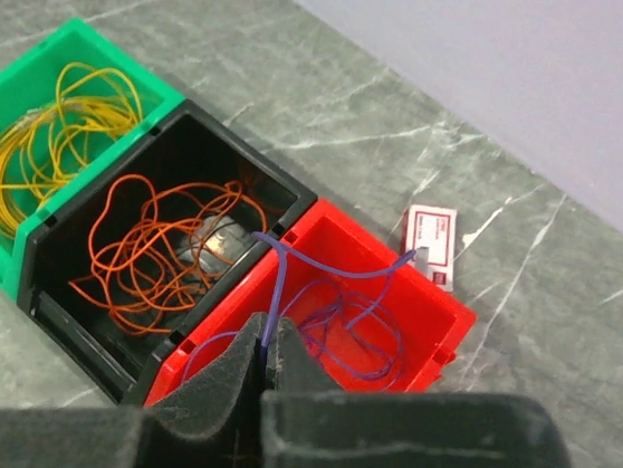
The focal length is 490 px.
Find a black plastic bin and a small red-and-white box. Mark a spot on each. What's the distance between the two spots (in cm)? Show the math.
Black plastic bin: pixel (190, 150), depth: about 35.1 cm
Small red-and-white box: pixel (430, 220), depth: about 37.2 cm
Gap in the image plane: about 18.7 cm
Depth gap = 37.2 - 35.1 = 2.1 cm
Total distance = sqrt(gap in the image plane^2 + depth gap^2) = sqrt(18.7^2 + 2.1^2) = 18.8 cm
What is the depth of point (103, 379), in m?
0.309
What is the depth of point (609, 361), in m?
0.348
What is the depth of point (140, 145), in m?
0.323
